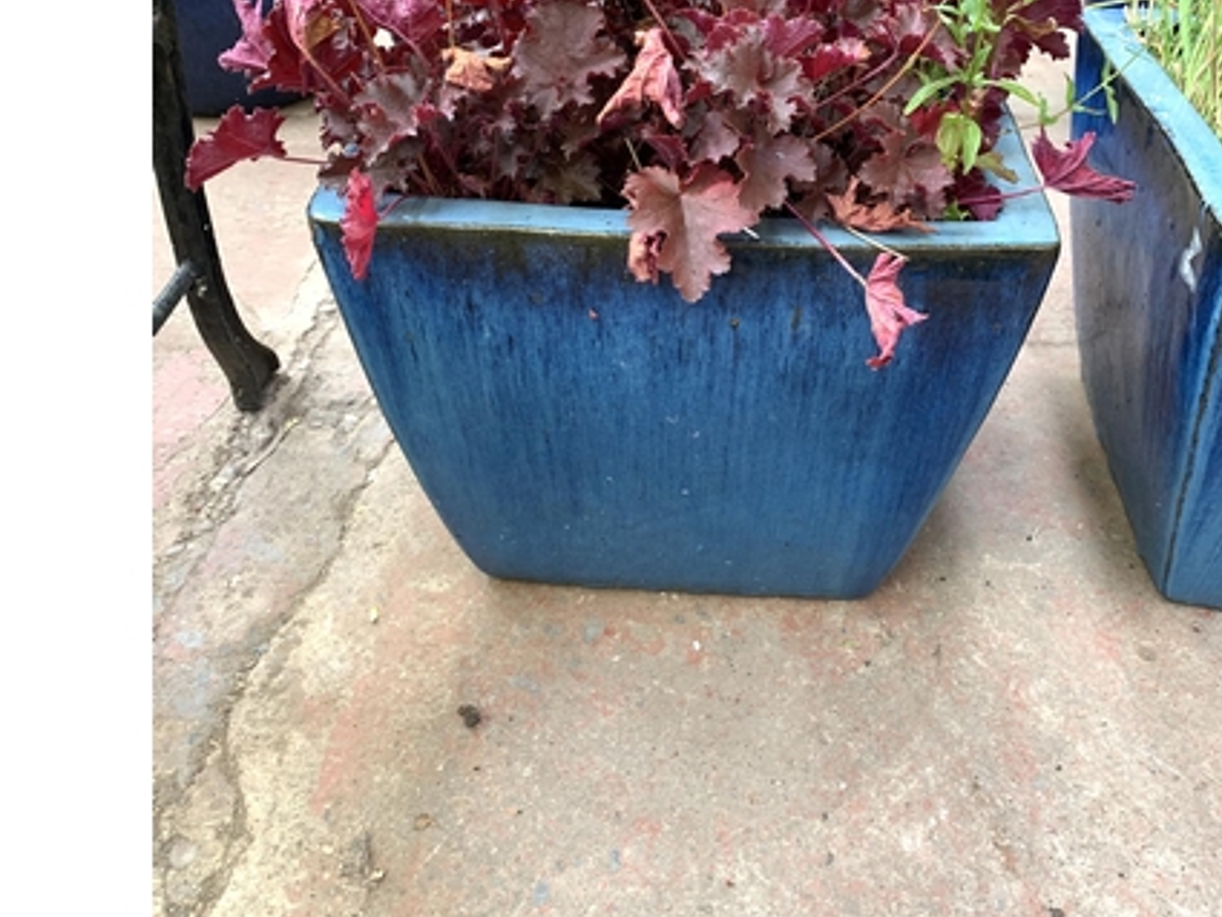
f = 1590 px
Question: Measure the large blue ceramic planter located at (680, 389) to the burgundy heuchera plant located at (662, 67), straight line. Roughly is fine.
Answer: 19 cm.

